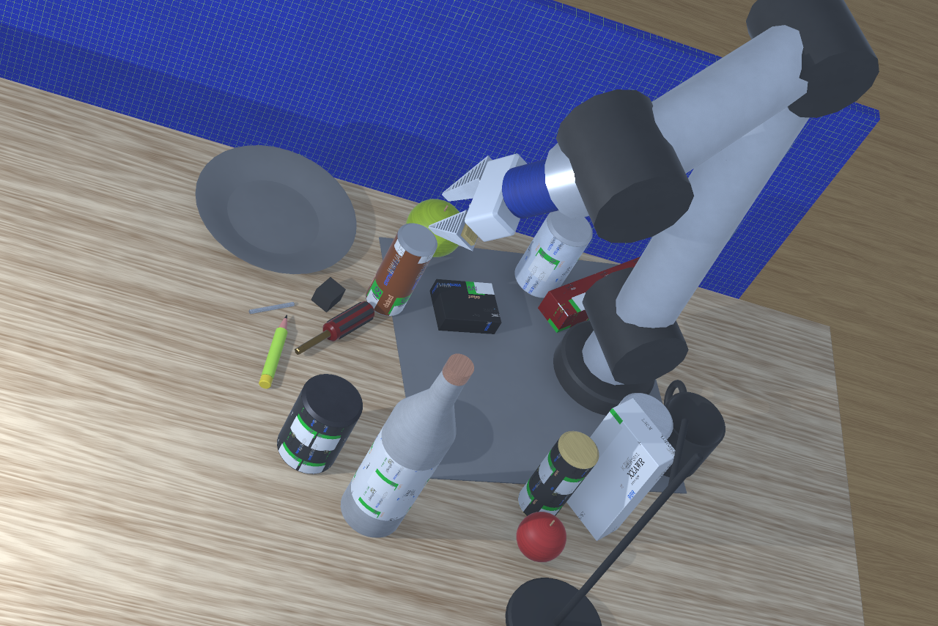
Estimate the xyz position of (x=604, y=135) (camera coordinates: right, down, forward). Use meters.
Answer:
(0.132, -0.173, 1.677)

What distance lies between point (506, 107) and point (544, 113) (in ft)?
0.194

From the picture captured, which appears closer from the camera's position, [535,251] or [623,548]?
[623,548]

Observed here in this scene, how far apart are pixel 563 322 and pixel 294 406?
0.465m

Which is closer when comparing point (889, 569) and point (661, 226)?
point (661, 226)

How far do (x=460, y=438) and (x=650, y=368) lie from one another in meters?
0.265

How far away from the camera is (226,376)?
208.4 cm

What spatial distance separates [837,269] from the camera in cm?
372.3

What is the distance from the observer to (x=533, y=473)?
209.8cm

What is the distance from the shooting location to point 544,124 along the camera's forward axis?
2.637m

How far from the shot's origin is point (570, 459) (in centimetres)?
202.6

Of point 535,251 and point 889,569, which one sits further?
point 889,569

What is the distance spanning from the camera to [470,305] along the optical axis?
2.261 m

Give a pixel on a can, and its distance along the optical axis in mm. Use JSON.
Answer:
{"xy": [552, 253], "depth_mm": 2284}

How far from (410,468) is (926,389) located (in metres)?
1.970

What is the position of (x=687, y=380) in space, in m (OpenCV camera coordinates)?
(0.300, 0.092, 2.367)

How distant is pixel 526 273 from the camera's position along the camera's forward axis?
2331mm

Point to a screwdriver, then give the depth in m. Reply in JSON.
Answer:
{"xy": [341, 325], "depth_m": 2.166}

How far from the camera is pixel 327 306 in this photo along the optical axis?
2.195 meters
